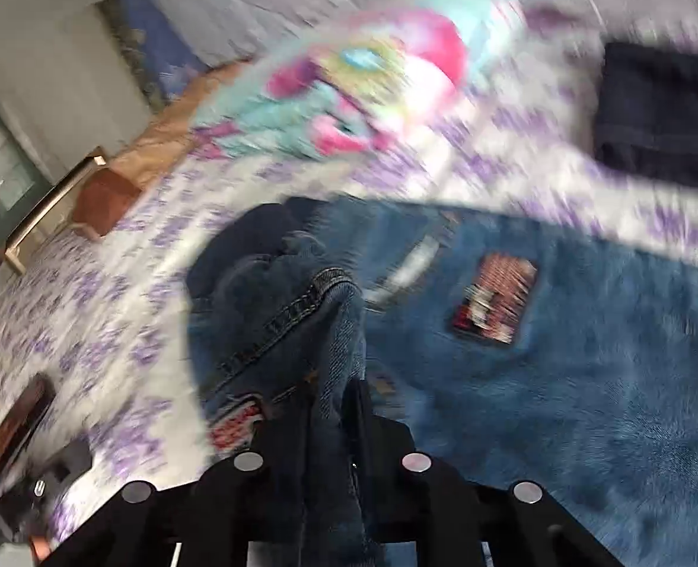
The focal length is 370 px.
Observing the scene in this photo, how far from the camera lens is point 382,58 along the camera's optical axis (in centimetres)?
30.1

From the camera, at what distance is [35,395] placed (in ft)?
0.880

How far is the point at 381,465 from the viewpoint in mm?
76

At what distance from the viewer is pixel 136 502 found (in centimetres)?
5.6

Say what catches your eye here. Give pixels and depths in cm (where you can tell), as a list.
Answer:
- denim pants (596,372): 13.1 cm
- dark garment (697,117)

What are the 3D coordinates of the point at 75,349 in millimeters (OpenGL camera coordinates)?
(-309, -71, -324)

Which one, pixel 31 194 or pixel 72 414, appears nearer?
pixel 72 414

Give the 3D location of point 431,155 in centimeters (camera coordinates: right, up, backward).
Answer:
(7.2, 11.2, -30.1)

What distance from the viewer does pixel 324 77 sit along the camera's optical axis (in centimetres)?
31.8

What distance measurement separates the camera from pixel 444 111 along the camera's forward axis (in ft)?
1.125

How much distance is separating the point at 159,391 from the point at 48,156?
1585mm

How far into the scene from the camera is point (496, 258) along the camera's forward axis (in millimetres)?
191

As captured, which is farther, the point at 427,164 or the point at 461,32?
the point at 461,32

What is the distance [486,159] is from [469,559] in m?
0.288

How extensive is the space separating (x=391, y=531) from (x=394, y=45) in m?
0.381

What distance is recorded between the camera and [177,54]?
1.047 metres

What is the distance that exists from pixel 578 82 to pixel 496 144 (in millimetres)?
181

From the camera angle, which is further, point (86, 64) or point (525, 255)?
point (86, 64)
